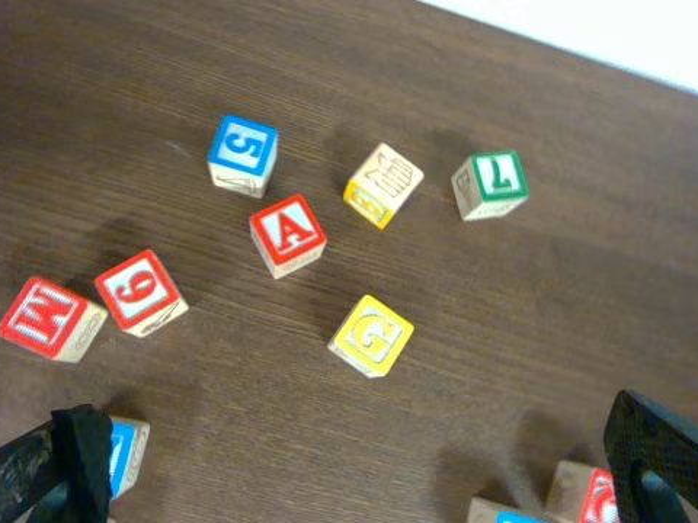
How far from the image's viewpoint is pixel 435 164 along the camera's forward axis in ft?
0.993

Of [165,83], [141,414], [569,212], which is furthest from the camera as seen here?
[569,212]

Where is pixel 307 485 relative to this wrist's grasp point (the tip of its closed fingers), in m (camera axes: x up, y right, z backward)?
(-0.081, -0.019, -0.146)

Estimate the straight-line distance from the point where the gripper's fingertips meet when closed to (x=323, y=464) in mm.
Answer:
166

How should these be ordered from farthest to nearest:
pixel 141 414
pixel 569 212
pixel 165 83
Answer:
pixel 569 212
pixel 165 83
pixel 141 414

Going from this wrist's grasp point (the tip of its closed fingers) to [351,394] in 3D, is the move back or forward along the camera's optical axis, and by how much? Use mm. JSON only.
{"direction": "forward", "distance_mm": 161}

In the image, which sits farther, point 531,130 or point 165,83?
point 531,130

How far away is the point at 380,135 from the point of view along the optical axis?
11.90 inches

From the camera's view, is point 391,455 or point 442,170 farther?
point 442,170

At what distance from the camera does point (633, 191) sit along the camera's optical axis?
12.69 inches

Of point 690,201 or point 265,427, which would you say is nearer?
point 265,427

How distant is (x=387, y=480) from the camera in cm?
24.8

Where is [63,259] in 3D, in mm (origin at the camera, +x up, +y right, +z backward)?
(1, -154, -251)

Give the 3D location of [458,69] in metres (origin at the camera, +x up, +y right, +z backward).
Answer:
(0.133, 0.076, -0.326)

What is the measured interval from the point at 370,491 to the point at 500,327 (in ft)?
0.389

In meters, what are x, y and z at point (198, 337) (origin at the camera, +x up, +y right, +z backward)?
(-0.041, -0.081, -0.252)

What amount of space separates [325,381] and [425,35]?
0.244m

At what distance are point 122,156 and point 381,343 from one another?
18.3 centimetres

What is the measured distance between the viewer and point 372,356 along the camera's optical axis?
0.765ft

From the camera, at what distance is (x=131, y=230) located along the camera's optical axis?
0.261 metres

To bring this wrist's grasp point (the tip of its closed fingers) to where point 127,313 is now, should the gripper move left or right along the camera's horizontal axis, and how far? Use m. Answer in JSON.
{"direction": "left", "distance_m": 0.102}

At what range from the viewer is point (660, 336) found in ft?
0.971

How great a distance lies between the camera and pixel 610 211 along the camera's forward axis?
315 millimetres

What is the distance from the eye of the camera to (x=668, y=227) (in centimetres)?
31.9

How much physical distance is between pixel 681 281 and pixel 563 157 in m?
0.111

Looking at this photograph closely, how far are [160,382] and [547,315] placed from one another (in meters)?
0.225

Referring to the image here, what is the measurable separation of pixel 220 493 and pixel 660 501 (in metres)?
0.211
